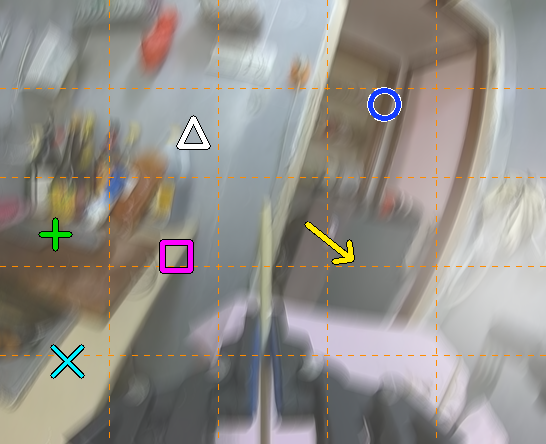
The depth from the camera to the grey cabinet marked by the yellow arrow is 121.8 centimeters.
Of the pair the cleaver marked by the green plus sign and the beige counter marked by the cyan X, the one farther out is the cleaver.
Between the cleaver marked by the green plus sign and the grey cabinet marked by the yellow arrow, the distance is 117.4 centimeters.
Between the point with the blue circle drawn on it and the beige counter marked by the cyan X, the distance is 228.4 centimeters.
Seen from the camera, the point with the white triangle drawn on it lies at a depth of 66.9 centimeters.
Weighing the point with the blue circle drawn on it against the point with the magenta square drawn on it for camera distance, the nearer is the point with the magenta square drawn on it.
